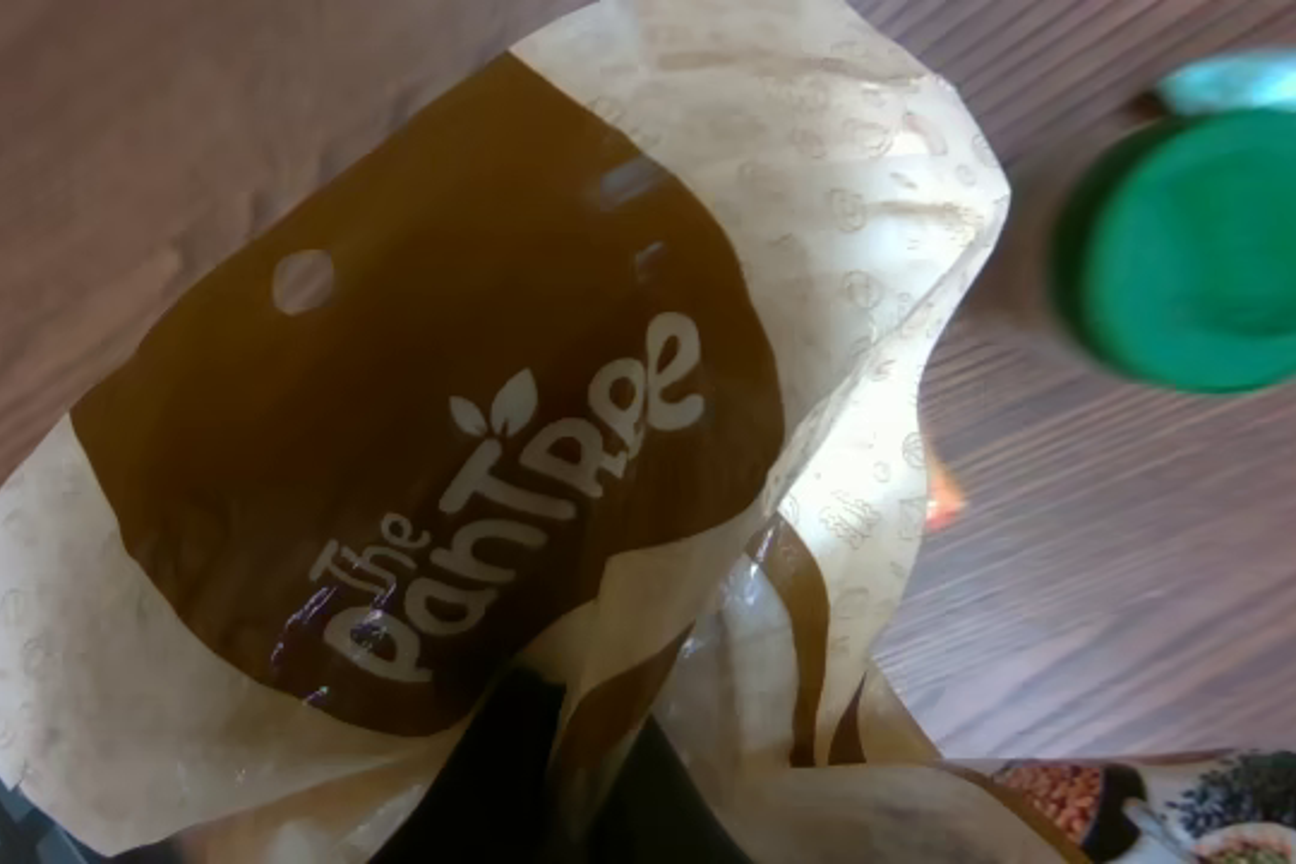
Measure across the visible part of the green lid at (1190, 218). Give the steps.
True size ≈ 6.0 cm
Edges: (1190, 121), (1190, 390)
Size in pixels = 390 - 121 = 269 px
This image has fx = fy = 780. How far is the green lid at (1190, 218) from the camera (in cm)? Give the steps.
Distance = focal length · true size / size in pixels = 780 · 6.0 / 269 = 17.4 cm
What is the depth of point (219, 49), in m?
0.264
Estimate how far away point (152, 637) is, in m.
0.084
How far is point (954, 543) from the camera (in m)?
0.281
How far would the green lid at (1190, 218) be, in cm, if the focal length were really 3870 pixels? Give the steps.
Distance = focal length · true size / size in pixels = 3870 · 6.0 / 269 = 86.3 cm
